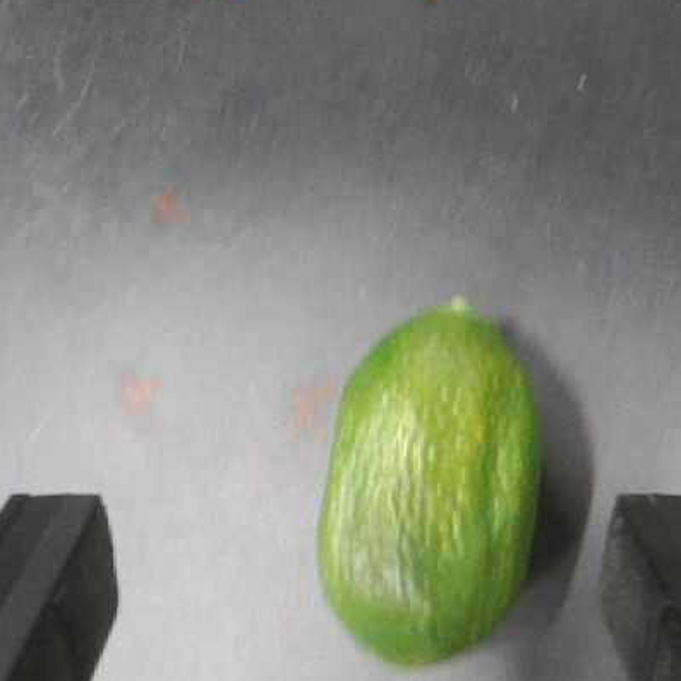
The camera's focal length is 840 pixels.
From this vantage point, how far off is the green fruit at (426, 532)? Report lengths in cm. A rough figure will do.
It's 18 cm away.
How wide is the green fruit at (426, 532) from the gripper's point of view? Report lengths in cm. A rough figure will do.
The green fruit at (426, 532): about 5 cm.
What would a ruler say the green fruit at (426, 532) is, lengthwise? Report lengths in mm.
Best guess, 85 mm.
